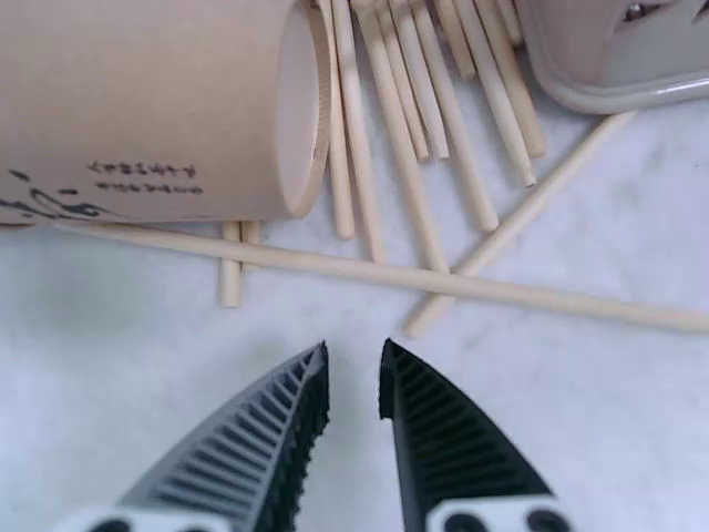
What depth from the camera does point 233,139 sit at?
0.376 ft

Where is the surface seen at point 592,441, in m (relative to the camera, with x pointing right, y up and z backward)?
(0.081, -0.059, -0.165)

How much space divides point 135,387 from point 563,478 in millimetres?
151

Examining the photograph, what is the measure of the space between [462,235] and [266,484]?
4.53 inches

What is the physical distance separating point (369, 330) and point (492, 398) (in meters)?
0.047

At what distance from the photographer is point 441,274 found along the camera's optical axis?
0.562ft

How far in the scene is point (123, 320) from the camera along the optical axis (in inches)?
7.41

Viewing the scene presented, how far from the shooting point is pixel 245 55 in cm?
10.8

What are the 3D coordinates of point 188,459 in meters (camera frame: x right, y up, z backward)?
(-0.028, -0.036, -0.092)

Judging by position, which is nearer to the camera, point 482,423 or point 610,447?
point 482,423

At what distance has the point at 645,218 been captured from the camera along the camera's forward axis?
0.555 ft

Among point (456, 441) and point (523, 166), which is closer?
point (456, 441)

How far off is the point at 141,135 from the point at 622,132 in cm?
15.3

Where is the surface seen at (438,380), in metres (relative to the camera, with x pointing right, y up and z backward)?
(0.023, -0.029, -0.120)

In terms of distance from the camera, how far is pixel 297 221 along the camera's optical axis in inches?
7.25

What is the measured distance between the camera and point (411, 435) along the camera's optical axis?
0.104 meters

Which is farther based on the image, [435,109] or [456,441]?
[435,109]

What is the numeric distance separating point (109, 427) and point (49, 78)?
126mm

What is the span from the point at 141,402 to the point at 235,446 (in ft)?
0.334

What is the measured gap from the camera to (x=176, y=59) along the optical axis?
0.349 ft

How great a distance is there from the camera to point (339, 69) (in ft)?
0.586
